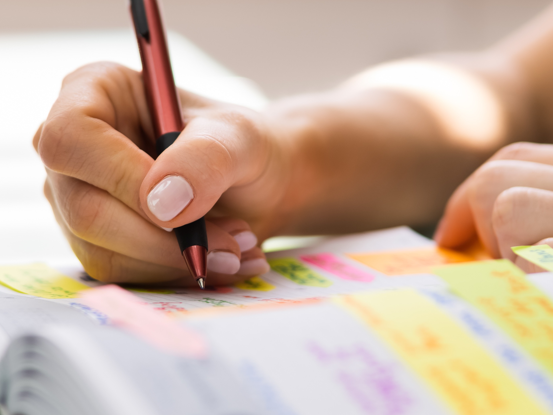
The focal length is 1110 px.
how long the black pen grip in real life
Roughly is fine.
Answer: 4 centimeters
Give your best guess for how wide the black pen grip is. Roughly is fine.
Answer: 1 centimeter
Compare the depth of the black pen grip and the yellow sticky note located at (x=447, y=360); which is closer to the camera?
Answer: the yellow sticky note
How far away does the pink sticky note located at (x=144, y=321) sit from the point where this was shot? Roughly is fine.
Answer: 31 centimeters
